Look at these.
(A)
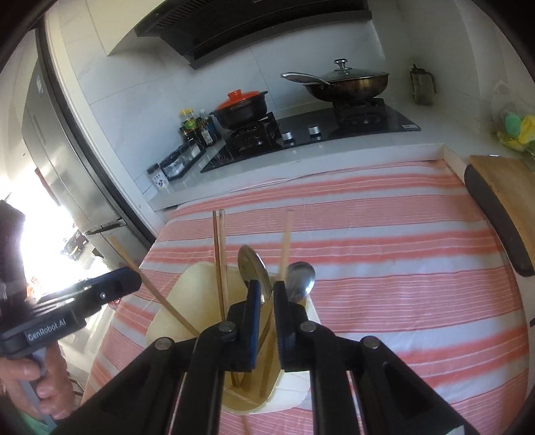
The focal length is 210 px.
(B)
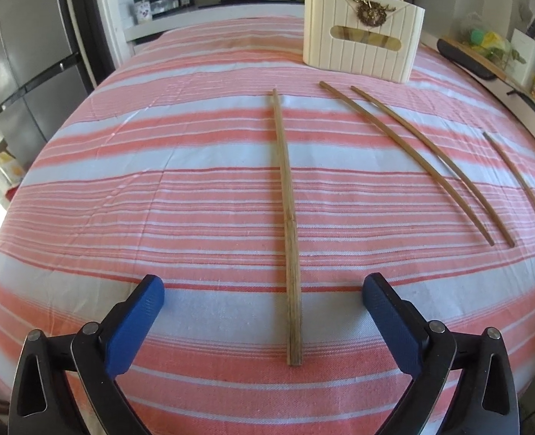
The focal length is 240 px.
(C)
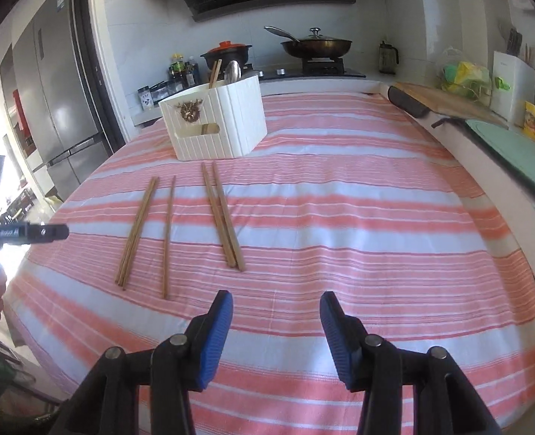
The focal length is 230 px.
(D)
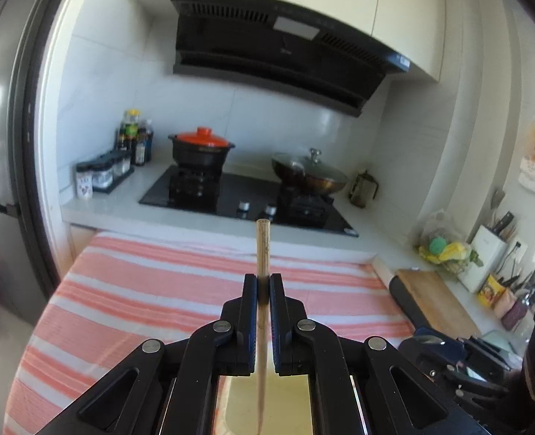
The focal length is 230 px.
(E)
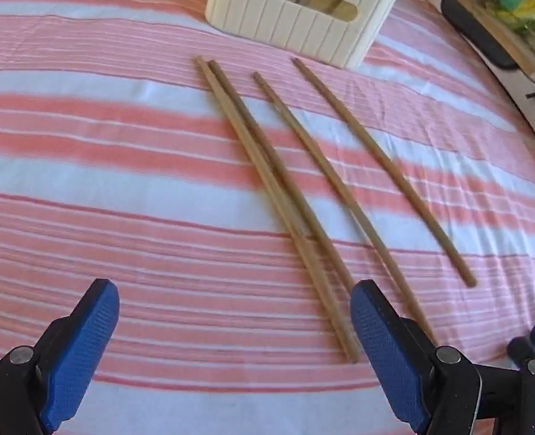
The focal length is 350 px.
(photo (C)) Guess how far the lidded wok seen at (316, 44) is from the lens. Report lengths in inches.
It's roughly 28.6 inches from the lens.
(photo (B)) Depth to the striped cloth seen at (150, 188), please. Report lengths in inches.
It's roughly 5.8 inches from the lens.
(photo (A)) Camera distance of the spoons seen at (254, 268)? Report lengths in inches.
Estimated at 6.8 inches.
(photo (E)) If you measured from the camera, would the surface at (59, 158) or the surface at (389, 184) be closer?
Looks like the surface at (59, 158).
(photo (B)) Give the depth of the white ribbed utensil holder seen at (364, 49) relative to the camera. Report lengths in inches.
I'd say 9.0 inches.
